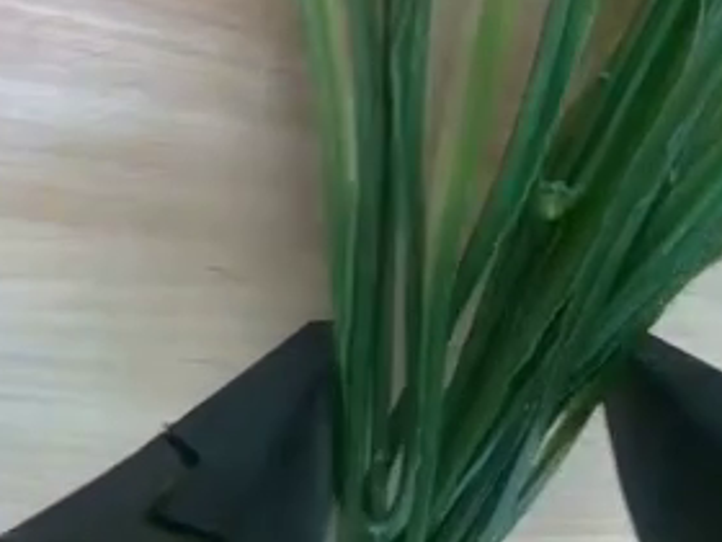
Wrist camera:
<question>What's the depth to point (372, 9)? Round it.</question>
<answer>10 cm</answer>
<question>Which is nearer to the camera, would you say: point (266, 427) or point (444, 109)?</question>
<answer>point (266, 427)</answer>
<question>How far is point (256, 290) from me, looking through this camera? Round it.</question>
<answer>11 cm</answer>
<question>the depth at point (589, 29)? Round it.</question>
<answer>10 cm</answer>
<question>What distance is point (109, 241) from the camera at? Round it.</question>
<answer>11 cm</answer>
